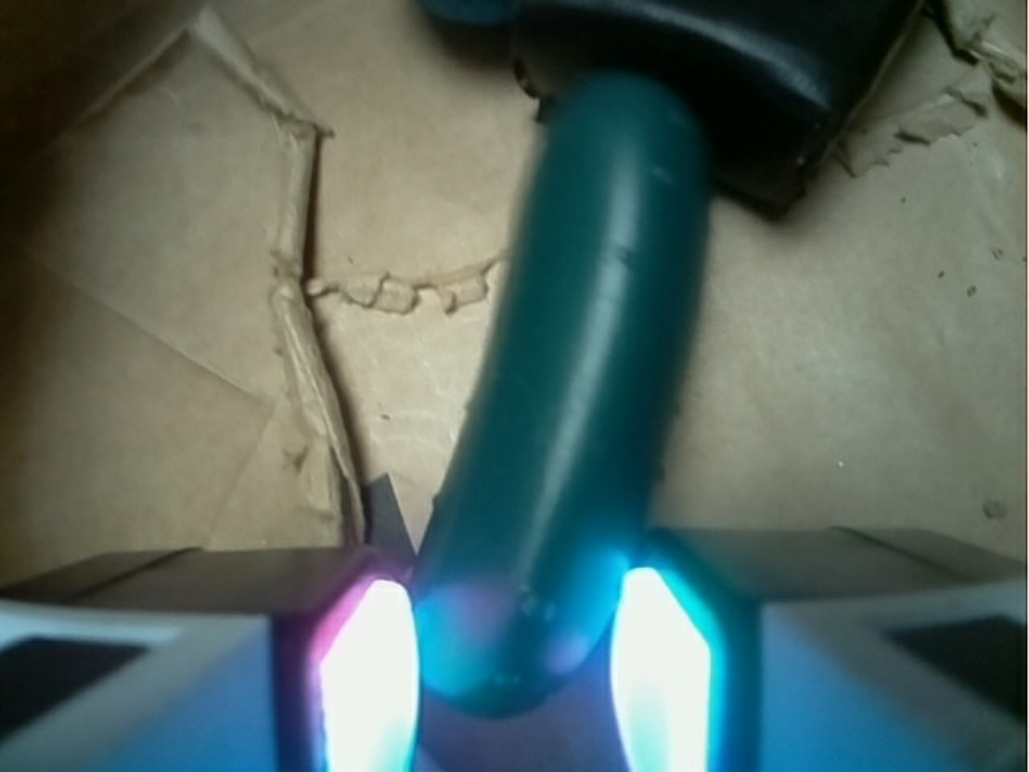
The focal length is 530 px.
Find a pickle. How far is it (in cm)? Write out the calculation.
Position in the image: (586, 370)
Edges: (481, 711), (667, 93)
Apparent span = √((667 - 481)² + (711 - 93)²) = 645 px
True span ≈ 7.6 cm
Depth = focal length × true span / apparent span = 530 × 7.6 / 645 = 6.2 cm
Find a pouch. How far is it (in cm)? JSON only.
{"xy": [756, 79], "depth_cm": 5.3}
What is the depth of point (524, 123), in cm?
8.2
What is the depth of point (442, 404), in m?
0.078
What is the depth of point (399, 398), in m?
0.080
